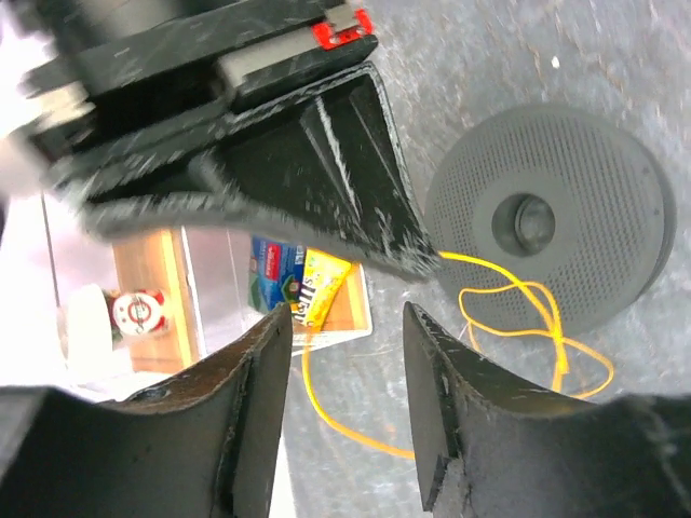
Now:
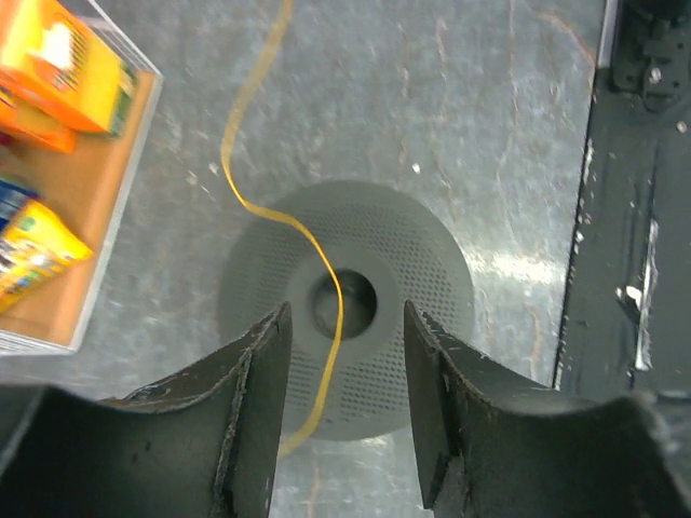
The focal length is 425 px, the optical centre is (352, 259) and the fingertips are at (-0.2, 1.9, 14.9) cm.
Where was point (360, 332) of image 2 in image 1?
[545, 247]
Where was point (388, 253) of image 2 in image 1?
[546, 164]
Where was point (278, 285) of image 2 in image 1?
[464, 229]
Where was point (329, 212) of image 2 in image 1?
[488, 151]
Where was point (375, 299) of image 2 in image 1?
[552, 213]
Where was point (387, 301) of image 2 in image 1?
[562, 214]
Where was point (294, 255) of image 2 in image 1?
[469, 199]
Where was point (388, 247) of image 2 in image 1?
[544, 159]
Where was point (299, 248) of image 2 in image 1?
[472, 192]
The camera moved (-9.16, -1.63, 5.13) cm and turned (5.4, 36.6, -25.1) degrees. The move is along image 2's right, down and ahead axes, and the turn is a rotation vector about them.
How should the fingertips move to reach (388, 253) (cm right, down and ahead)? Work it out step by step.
Match in image 1: (546, 164)
Lens distortion: small
With the camera's turn undone = (546, 164) rotated by (-5.4, -36.6, 25.1) degrees = (280, 237)
Parallax in x = 280 - 388 = -108 px
Pixels from centre = 280 - 352 = -72 px
Depth = (focal length * move right - pixels from centre * move ahead) / parallax = (425 * (-9.16) - (-72) * 5.13) / (-108) = (-3893 - (-369.36)) / (-108) = -3523.64 / (-108) = 32.6 cm
Right of the camera = (x - centre x) * depth / focal length = (388 - 352) * 32.6 / 425 = 2.8 cm
Down from the camera = (y - centre y) * depth / focal length = (253 - 259) * 32.6 / 425 = -0.5 cm
Offset = (right, down, depth) - fingertips = (2.8, -0.5, 32.6) - (-0.2, 1.9, 14.9) = (3.0, -2.4, 17.7) cm
Would the fingertips close on that exact spot? no
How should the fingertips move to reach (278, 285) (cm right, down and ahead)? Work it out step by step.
Match in image 1: (464, 229)
Lens distortion: small
With the camera's turn undone = (464, 229) rotated by (-5.4, -36.6, 25.1) degrees = (184, 259)
Parallax in x = 184 - 278 = -94 px
Pixels from centre = 184 - 352 = -168 px
Depth = (focal length * move right - pixels from centre * move ahead) / parallax = (425 * (-9.16) - (-168) * 5.13) / (-94) = (-3893 - (-861.84)) / (-94) = -3031.16 / (-94) = 32.2 cm
Right of the camera = (x - centre x) * depth / focal length = (278 - 352) * 32.2 / 425 = -5.6 cm
Down from the camera = (y - centre y) * depth / focal length = (285 - 259) * 32.2 / 425 = 2.0 cm
Offset = (right, down, depth) - fingertips = (-5.6, 2.0, 32.2) - (-0.2, 1.9, 14.9) = (-5.4, 0.1, 17.3) cm
Would the fingertips close on that exact spot? no
